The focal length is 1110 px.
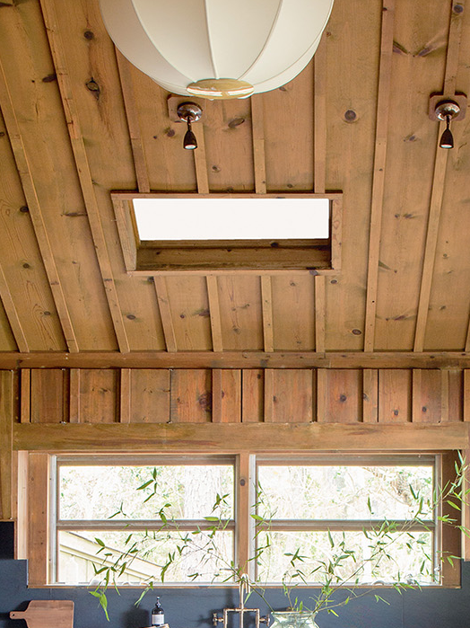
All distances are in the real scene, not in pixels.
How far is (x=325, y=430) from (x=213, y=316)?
42.3 inches

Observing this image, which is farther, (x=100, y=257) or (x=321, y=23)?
(x=100, y=257)

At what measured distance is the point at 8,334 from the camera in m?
7.29

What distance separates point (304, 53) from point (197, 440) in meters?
4.57

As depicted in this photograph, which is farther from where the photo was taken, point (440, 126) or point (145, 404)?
point (145, 404)

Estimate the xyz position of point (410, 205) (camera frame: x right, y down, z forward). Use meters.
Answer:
(0.98, -0.61, 6.26)

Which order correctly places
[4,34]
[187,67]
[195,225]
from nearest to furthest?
[187,67] → [4,34] → [195,225]

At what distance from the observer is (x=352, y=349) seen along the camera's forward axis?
23.8 feet

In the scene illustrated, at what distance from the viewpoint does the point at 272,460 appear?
7.49m

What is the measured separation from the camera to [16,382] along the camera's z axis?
24.5ft

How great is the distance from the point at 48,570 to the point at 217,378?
1.72 meters

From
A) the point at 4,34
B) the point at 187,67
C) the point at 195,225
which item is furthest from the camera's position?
the point at 195,225

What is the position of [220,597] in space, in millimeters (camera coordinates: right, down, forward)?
(-100, 1875, 7275)

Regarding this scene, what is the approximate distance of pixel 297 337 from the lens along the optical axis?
7.19 metres

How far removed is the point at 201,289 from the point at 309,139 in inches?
52.9

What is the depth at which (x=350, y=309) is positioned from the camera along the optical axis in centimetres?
697

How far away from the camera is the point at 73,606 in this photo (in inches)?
286

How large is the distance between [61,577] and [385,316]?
110 inches

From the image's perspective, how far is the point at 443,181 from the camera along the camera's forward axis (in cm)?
609

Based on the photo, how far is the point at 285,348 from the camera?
286 inches

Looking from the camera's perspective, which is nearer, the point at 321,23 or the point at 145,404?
the point at 321,23

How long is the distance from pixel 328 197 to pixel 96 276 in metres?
1.55

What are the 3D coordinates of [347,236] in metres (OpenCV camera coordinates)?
(0.65, -0.44, 6.48)
